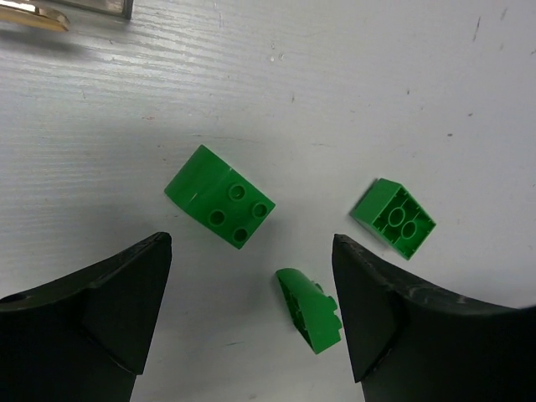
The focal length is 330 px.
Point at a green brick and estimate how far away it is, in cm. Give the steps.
Position in the image: (220, 197)
Endpoints: (182, 168), (256, 229)
Span in pixels = √((256 - 182)² + (229 - 168)²) = 96 px
Real span ≈ 5.0 cm
Depth = focal length × real span / span in pixels = 330 × 5.0 / 96 = 17.2 cm
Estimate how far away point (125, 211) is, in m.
0.168
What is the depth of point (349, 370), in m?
0.265
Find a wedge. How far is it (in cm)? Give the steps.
Position in the image: (308, 308)
Endpoints: (297, 269), (329, 348)
Span in pixels = √((329 - 297)² + (348 - 269)²) = 85 px
Real span ≈ 5.2 cm
Depth = focal length × real span / span in pixels = 330 × 5.2 / 85 = 20.2 cm
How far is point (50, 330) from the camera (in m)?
0.066
